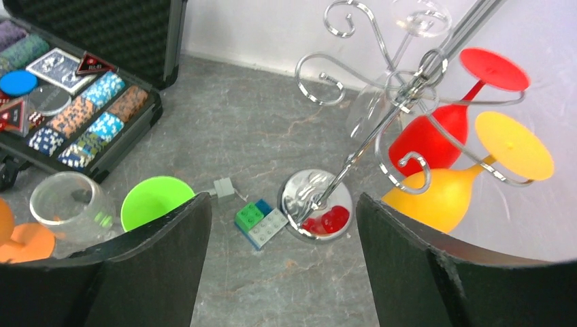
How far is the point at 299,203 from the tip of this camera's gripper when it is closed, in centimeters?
39.4

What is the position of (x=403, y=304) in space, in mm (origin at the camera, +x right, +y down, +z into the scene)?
(36, 44, 91)

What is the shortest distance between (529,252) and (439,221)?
8.45 inches

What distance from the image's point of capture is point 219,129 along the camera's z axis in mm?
596

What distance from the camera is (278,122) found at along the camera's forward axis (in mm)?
636

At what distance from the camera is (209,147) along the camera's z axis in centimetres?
57.2

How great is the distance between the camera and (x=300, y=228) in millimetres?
520

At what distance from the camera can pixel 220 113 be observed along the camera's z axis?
616 millimetres

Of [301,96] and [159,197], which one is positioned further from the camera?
[301,96]

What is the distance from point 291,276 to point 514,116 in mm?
448

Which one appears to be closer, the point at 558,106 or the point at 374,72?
the point at 558,106

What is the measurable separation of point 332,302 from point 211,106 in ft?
1.446

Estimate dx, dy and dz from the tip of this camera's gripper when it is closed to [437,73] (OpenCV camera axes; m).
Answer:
(0.142, -0.102, 0.124)

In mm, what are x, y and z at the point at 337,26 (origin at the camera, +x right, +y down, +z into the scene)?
(107, -293, 623)

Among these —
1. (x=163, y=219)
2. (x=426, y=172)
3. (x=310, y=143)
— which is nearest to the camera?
(x=163, y=219)

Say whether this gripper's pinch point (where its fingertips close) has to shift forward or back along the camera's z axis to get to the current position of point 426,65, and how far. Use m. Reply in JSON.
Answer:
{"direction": "forward", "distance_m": 0.125}

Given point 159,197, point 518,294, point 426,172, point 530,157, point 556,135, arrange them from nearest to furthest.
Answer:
point 518,294 < point 426,172 < point 530,157 < point 159,197 < point 556,135

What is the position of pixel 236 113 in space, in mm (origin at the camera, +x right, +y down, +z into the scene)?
(-107, -108, 625)

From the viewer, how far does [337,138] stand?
652mm

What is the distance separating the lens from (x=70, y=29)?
1.757 ft

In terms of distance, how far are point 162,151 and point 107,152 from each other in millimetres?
97

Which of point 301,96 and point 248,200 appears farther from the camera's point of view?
point 301,96

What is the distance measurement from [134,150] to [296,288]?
37.7 cm

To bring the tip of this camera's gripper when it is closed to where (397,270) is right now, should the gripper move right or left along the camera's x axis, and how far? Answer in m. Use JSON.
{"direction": "right", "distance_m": 0.038}

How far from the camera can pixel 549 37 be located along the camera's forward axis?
0.439 metres

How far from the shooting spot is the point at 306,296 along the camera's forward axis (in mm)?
484

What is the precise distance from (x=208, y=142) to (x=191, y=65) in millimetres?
205
